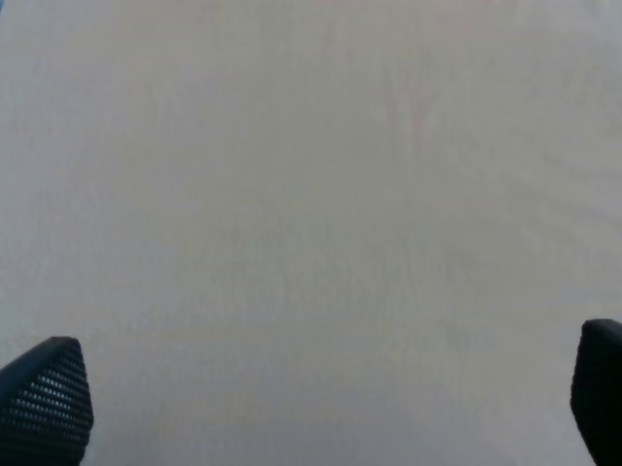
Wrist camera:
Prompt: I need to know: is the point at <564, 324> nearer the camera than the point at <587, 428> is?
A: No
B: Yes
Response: A

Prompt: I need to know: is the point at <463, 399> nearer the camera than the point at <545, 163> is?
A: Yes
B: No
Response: A

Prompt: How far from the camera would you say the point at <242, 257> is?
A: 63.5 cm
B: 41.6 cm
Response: B

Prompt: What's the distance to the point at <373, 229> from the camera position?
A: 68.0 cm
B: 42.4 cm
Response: B

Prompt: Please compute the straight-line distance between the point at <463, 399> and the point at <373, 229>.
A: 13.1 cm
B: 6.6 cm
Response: A

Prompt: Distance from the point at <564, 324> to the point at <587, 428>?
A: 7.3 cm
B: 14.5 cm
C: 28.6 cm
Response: C

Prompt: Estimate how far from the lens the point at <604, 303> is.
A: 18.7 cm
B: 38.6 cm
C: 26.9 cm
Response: B

